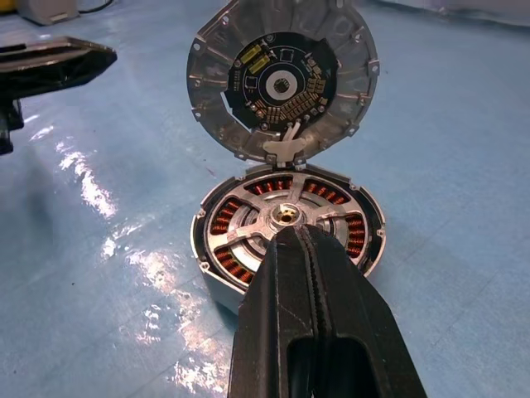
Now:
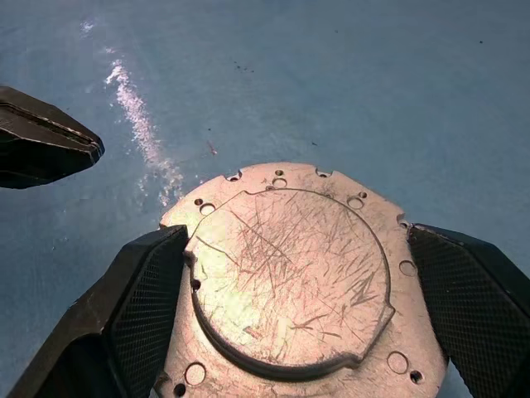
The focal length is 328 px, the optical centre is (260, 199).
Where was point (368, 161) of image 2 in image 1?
[322, 160]
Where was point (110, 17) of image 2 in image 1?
[98, 98]
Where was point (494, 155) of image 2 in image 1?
[403, 142]
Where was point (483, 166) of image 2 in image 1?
[398, 149]
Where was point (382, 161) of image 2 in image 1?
[331, 159]
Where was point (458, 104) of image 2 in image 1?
[374, 116]
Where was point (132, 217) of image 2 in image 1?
[164, 225]
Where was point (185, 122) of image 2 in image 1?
[183, 159]
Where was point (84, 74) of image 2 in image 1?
[90, 140]
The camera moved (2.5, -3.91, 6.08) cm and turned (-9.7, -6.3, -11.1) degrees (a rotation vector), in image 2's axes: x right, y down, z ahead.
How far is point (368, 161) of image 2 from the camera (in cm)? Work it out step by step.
Same point in image 1: (322, 160)
Lens distortion: small
With the camera's turn undone = (322, 160) rotated by (9.7, 6.3, 11.1) degrees = (375, 118)
Parallax in y = 118 − 161 = -43 px
Pixels from centre = 118 − 199 = -81 px
Depth = (focal length × move down − pixels from centre × move ahead) / parallax = (328 × (-3.91) − (-81) × 6.08) / (-43) = (-1282.48 − (-492.48)) / (-43) = -790 / (-43) = 18.4 cm
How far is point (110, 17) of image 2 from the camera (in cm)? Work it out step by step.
Same point in image 1: (98, 98)
Lens distortion: small
With the camera's turn undone = (98, 98) rotated by (9.7, 6.3, 11.1) degrees = (158, 12)
Parallax in x = 158 − 110 = 48 px
Pixels from centre = 158 − 260 = -102 px
Depth = (focal length × move right − pixels from centre × move ahead) / parallax = (328 × 2.5 − (-102) × 6.08) / 48 = (820 − (-620.16)) / 48 = 1440.16 / 48 = 30.0 cm
